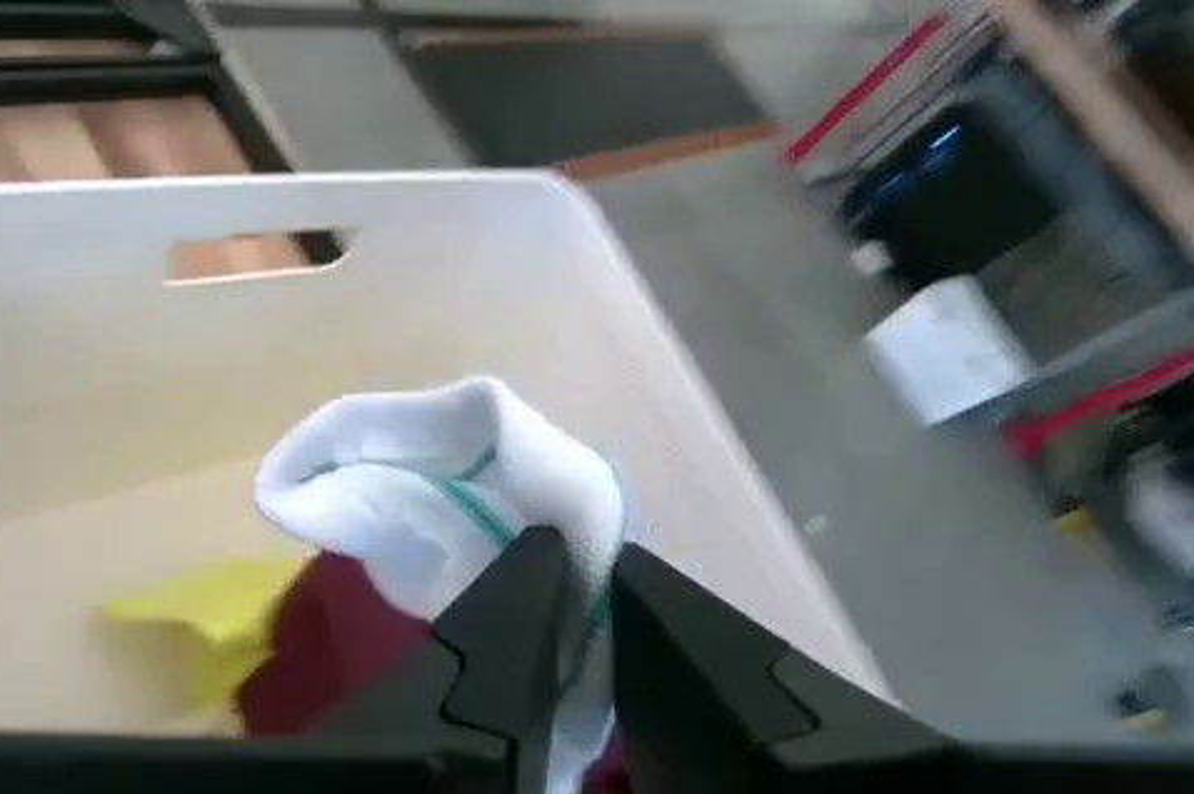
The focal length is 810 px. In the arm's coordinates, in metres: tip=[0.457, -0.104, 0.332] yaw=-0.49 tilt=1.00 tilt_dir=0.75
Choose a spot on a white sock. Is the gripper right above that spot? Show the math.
White sock: pixel (440, 510)
Where the gripper would land: (578, 590)
Gap right in the image ≈ -0.016 m
Gap up in the image ≈ 0.013 m
Image right, in the arm's axes = (cos(yaw), sin(yaw)) = (cos(-0.49), sin(-0.49)) = (0.882, -0.471)
Image up, in the arm's axes = (-sin(yaw), cos(yaw)) = (0.471, 0.882)
Move = gap right × image right + gap up × image up = -0.016 × (0.882, -0.471) + 0.013 × (0.471, 0.882) = (-0.008, 0.019) m
Target = tip + move = (0.457, -0.104) + (-0.008, 0.019) = (0.449, -0.085) m
Distance to move = √((-0.008)² + 0.019²) = 0.021 m
Lined up (within 0.02 m)? 0.021 ≥ 0.02, so no
